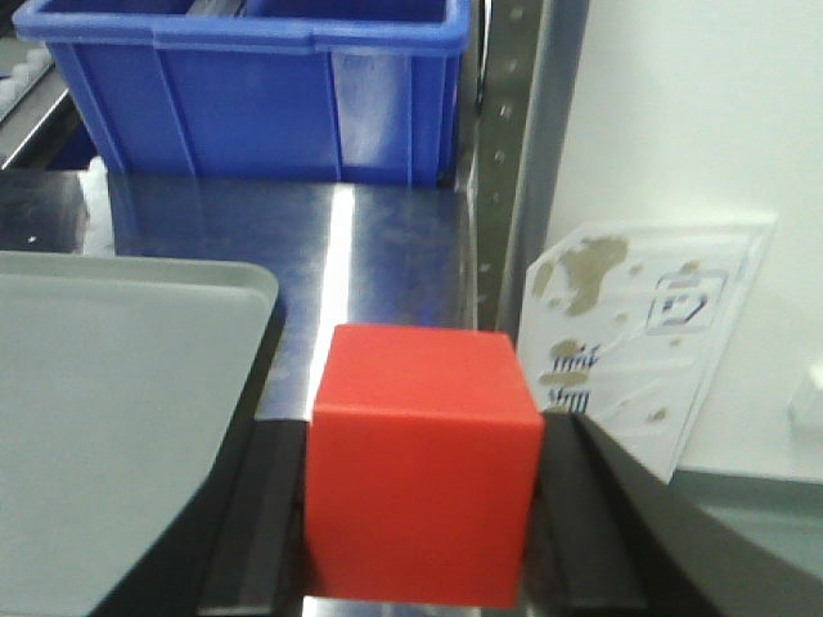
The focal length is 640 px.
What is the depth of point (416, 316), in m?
0.44
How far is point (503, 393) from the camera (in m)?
0.10
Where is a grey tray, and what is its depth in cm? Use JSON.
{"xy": [126, 352], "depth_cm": 40.5}
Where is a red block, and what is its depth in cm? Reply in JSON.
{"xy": [427, 429], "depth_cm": 8.9}
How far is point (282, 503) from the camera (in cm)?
8.9
